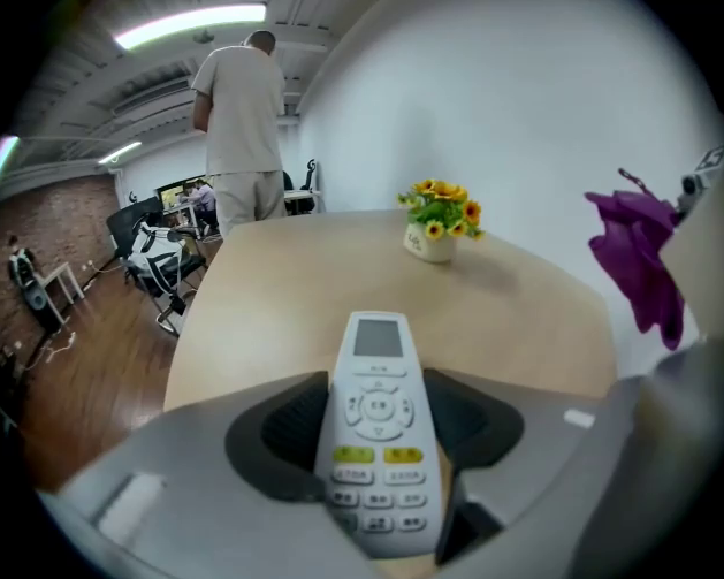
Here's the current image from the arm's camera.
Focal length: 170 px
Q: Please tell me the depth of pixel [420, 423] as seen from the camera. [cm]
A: 6.8
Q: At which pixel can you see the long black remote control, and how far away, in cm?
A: Not found.
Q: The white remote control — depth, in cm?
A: 6.6
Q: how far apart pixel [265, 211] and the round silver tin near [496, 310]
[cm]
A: Not in the image.
